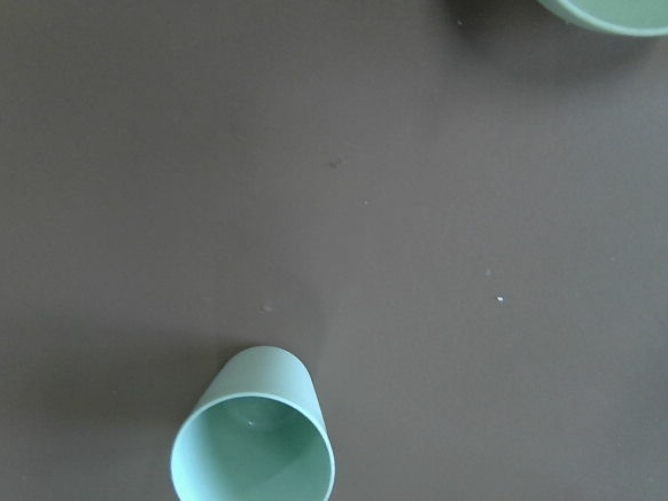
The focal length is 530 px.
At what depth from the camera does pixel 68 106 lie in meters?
0.287

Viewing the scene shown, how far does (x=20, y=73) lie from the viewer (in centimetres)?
28.2

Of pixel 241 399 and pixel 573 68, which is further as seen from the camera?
pixel 241 399

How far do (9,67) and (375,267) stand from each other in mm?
228

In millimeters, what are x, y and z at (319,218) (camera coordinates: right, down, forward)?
(-8, -19, 306)

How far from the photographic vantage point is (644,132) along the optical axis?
0.305m

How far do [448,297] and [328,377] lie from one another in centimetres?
8.8

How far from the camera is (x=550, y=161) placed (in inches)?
12.04

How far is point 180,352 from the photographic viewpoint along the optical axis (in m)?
0.320

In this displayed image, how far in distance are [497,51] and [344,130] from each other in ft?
0.307

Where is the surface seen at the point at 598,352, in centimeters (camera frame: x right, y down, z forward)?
(16.5, 6.4, 33.3)

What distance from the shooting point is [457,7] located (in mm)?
286

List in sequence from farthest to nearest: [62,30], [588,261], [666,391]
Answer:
[666,391], [588,261], [62,30]

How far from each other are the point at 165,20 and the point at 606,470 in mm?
386

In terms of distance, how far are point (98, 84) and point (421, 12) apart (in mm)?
178

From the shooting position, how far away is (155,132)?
0.292m

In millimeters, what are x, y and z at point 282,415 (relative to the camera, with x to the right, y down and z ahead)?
(-32, 102, 328)

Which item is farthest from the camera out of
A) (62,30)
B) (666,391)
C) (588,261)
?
(666,391)

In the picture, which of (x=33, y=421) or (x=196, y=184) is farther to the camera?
(x=33, y=421)

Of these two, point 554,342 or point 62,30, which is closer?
point 62,30

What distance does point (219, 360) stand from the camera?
322mm

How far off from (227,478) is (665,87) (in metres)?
0.324

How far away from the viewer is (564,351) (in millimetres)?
331
